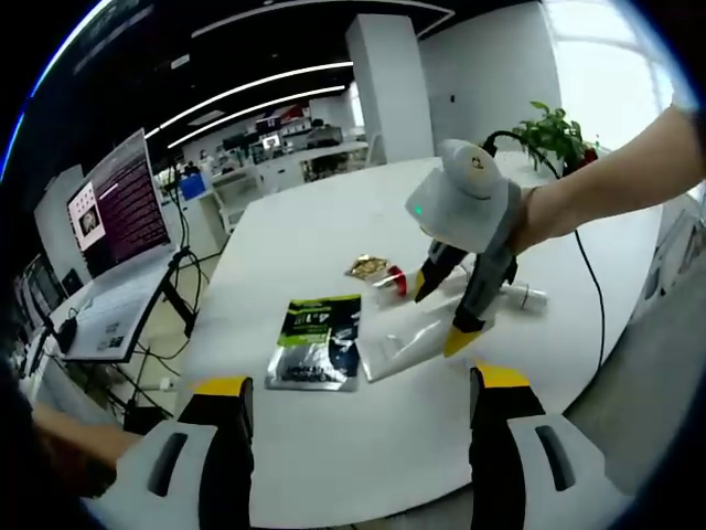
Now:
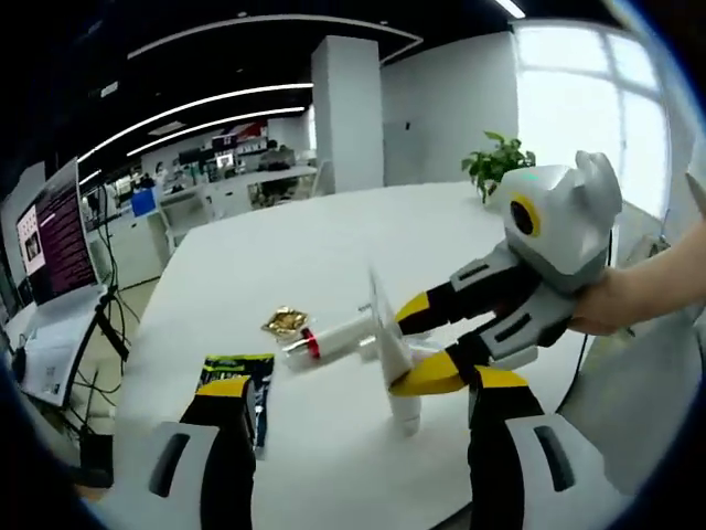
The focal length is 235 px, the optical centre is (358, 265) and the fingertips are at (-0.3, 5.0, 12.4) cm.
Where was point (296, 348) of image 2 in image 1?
[385, 284]
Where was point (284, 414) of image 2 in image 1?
[373, 346]
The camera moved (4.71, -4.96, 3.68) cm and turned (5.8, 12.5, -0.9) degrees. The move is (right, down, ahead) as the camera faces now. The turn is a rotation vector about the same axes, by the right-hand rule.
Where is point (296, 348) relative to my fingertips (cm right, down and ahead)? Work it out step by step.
In image 1: (385, 284)
Lens distortion: too large to triangulate
Estimated depth ≈ 28.7 cm
Right of the camera ≈ -8.1 cm
Down from the camera ≈ 10.9 cm
From the fingertips = (right, down, depth) - fingertips = (-8.1, 10.9, 28.7) - (-0.3, 5.0, 12.4) = (-7.8, 5.9, 16.3) cm
Between the fingers? no
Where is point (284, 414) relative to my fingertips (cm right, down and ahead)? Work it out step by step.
In image 1: (373, 346)
Lens distortion: too large to triangulate
Estimated depth ≈ 22.9 cm
Right of the camera ≈ -8.9 cm
Down from the camera ≈ 17.8 cm
From the fingertips = (right, down, depth) - fingertips = (-8.9, 17.8, 22.9) - (-0.3, 5.0, 12.4) = (-8.6, 12.8, 10.5) cm
Between the fingers? no
